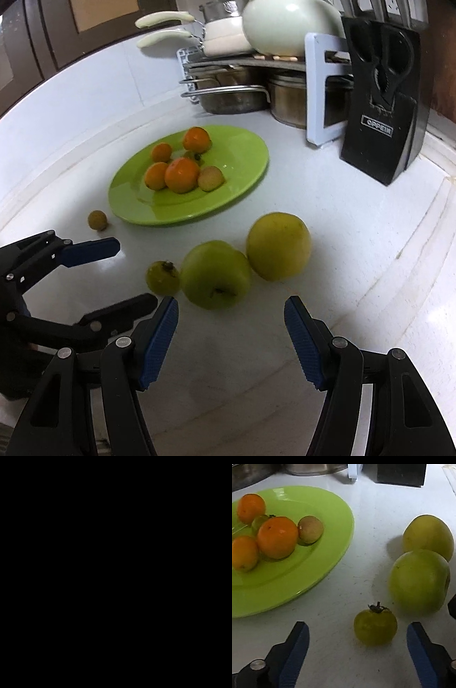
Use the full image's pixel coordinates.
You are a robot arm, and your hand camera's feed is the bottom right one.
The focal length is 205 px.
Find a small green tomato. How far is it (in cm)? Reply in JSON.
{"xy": [375, 626], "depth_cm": 12.9}
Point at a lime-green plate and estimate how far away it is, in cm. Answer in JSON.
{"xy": [327, 520], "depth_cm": 22.7}
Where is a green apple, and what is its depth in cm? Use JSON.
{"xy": [419, 582], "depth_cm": 13.1}
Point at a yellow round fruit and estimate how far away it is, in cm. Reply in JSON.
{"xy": [428, 538], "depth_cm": 16.2}
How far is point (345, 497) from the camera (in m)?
0.291
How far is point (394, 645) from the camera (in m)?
0.143
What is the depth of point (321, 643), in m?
0.144
